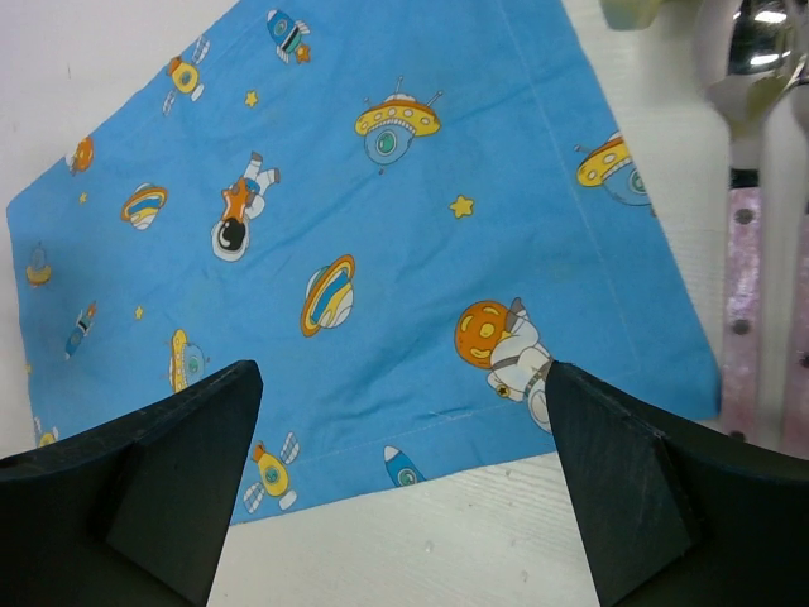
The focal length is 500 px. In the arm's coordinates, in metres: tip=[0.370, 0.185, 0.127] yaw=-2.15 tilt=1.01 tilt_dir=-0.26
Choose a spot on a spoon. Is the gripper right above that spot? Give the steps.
Spoon: pixel (746, 52)
Spot straight below the gripper: (512, 358)
Offset right in the image ≈ 0.105 m
Offset up in the image ≈ 0.124 m
Image right, in the arm's axes = (cos(yaw), sin(yaw)) = (cos(-2.15), sin(-2.15)) = (-0.547, -0.837)
Image up, in the arm's axes = (-sin(yaw), cos(yaw)) = (0.837, -0.547)
Move = offset right · image right + offset up · image up = 0.105 · (-0.547, -0.837) + 0.124 · (0.837, -0.547) = (0.046, -0.156) m
New position = tip + move = (0.370, 0.185) + (0.046, -0.156) = (0.416, 0.029) m
Distance to move = √(0.046² + (-0.156)²) = 0.163 m
Lined up (within 0.02 m)? 0.163 ≥ 0.02, so no
